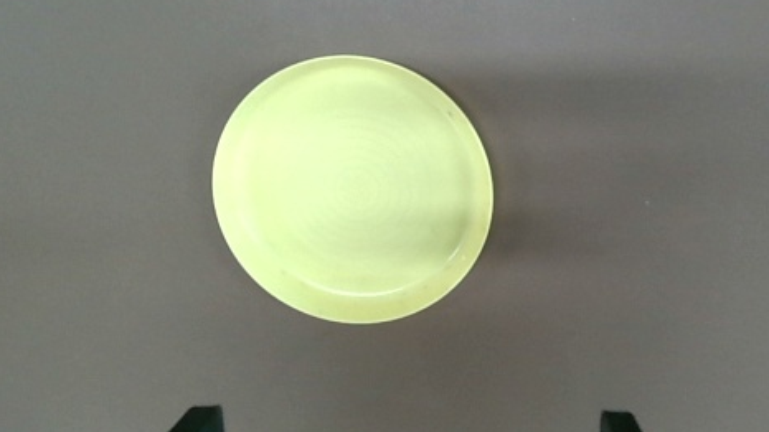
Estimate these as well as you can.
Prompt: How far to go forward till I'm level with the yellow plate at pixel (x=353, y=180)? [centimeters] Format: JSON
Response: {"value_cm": 27.6}

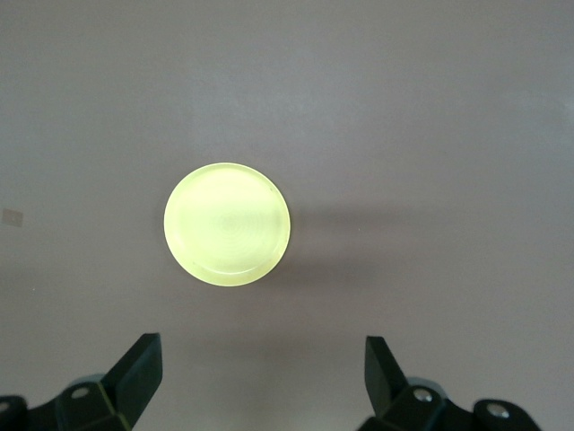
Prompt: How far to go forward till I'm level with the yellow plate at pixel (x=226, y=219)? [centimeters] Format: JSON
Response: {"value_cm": 36.6}

